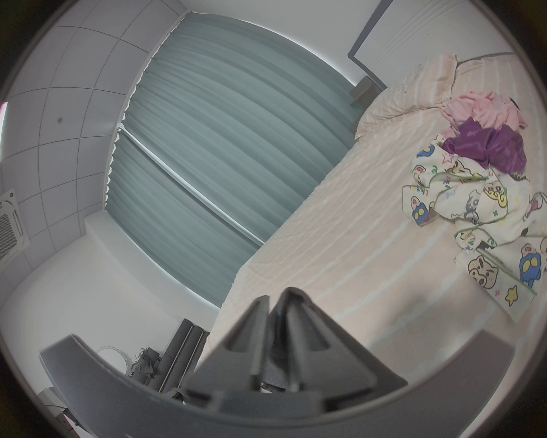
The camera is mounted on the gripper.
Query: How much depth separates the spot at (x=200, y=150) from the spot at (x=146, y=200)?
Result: That's about 0.9 ft.
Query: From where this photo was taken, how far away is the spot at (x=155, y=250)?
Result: The depth is 6.2 ft.
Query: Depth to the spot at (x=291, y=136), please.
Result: About 3.9 ft from the camera.
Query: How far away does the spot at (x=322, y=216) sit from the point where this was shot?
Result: The depth is 2.1 ft.
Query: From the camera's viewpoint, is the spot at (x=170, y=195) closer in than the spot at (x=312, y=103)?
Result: nope
